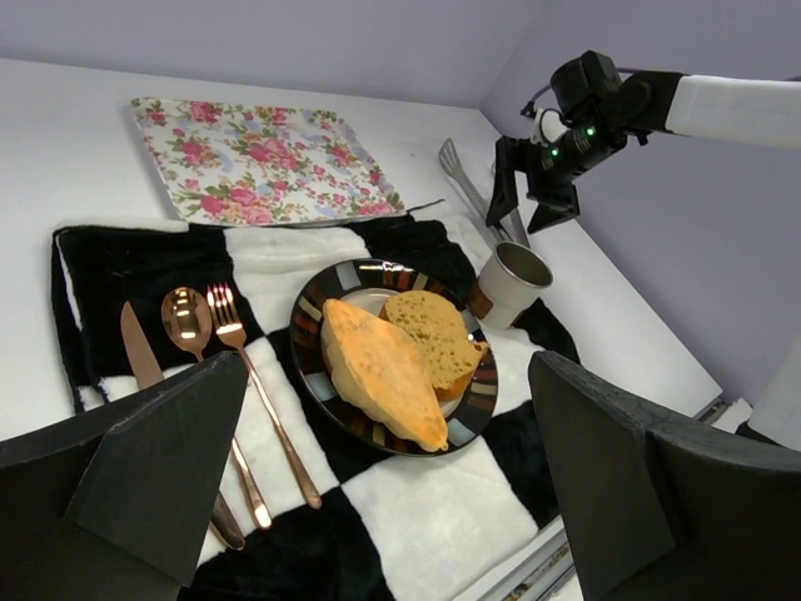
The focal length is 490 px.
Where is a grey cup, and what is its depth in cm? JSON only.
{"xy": [511, 282], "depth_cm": 53.8}
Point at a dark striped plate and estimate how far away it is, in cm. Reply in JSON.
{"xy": [314, 366], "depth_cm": 43.0}
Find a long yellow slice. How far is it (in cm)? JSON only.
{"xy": [382, 372], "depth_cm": 41.5}
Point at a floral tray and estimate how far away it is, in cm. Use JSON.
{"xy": [263, 157], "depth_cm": 61.2}
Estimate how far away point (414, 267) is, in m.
0.579
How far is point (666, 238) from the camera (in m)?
0.806
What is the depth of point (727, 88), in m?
0.461
